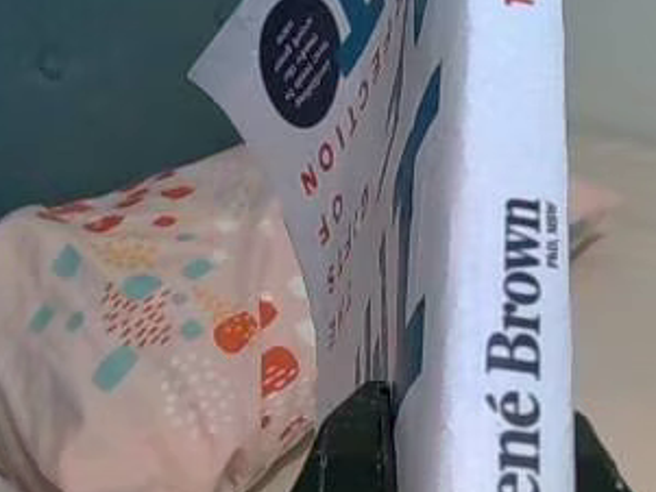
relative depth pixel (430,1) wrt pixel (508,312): 27 millimeters.
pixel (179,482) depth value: 599 millimeters.
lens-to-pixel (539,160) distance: 83 millimeters.
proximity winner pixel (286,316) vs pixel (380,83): Pixel (380,83).
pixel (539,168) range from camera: 82 millimeters.
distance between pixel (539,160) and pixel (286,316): 623 millimeters.
